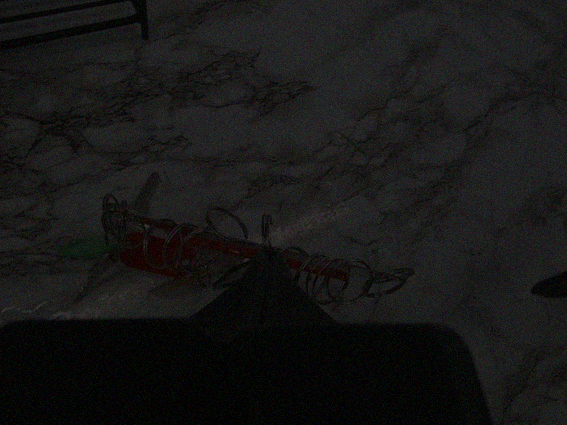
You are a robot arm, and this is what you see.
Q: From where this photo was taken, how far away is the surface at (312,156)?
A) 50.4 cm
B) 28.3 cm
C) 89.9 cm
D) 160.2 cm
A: B) 28.3 cm
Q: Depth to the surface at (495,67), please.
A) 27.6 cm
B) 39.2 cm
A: B) 39.2 cm
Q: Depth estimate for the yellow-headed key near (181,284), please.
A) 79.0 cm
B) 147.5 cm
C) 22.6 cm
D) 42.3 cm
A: C) 22.6 cm
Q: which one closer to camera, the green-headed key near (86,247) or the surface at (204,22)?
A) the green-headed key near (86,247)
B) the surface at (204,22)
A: A) the green-headed key near (86,247)
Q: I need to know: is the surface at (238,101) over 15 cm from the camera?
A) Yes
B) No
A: A) Yes
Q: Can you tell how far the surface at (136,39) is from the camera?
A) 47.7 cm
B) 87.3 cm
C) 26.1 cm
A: C) 26.1 cm
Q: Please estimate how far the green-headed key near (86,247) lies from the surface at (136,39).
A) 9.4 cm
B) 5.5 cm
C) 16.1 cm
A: C) 16.1 cm
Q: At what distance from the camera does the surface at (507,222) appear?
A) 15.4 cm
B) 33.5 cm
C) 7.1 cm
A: B) 33.5 cm
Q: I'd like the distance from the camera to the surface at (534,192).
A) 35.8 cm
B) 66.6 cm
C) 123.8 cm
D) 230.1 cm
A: A) 35.8 cm
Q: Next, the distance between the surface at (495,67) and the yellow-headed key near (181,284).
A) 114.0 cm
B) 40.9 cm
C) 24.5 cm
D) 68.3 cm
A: B) 40.9 cm
